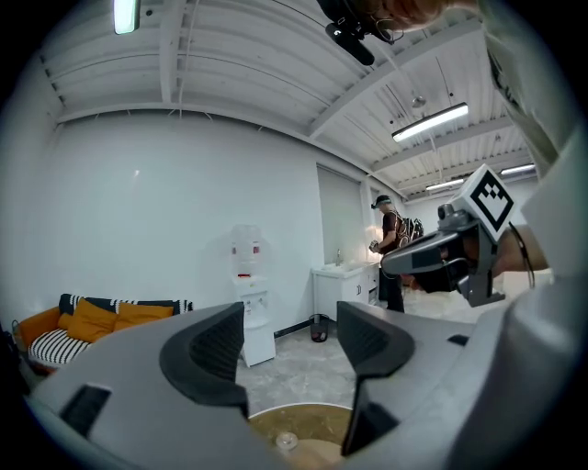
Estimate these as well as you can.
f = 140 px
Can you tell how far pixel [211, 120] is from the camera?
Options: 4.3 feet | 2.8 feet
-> 4.3 feet
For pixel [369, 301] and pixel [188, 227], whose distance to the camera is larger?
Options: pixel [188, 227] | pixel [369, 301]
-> pixel [369, 301]
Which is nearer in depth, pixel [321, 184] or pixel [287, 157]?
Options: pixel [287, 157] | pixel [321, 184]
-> pixel [287, 157]
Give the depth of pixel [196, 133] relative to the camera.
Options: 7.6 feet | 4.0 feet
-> 4.0 feet
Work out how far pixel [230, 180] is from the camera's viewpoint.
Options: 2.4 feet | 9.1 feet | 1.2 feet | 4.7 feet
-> 4.7 feet
